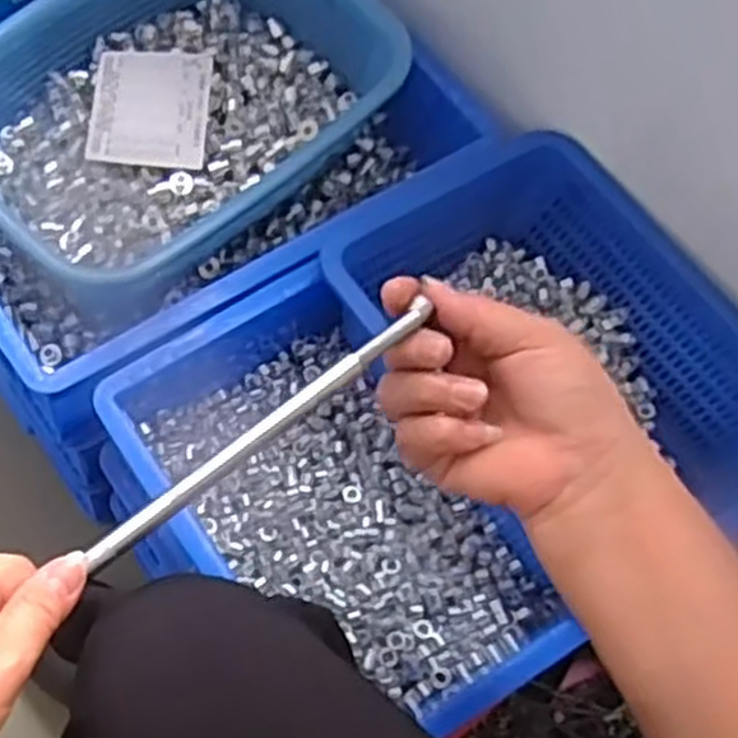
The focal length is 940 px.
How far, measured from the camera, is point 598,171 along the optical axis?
29.50 inches

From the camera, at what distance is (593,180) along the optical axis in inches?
29.63

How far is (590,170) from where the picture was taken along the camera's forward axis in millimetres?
752

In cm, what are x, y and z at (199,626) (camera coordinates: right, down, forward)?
(-7.4, 11.3, 39.2)

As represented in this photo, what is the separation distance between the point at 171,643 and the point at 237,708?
0.039 metres

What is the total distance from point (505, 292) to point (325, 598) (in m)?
0.278

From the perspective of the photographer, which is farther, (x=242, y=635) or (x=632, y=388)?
(x=632, y=388)

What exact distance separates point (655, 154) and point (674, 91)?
49 millimetres

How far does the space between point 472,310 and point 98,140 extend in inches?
15.74

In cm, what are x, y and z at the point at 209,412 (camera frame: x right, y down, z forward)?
(-12.2, 3.5, 69.6)

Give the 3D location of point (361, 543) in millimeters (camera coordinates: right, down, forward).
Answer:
(-9, 128, 674)

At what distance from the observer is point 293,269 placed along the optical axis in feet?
2.179

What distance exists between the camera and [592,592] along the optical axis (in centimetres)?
42.3

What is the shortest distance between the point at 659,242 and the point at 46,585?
523 millimetres

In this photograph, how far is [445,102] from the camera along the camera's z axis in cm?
78.7

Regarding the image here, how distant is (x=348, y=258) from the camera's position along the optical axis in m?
0.660

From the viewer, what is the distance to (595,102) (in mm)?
767

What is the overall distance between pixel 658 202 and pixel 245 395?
335 millimetres

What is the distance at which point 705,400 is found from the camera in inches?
29.13
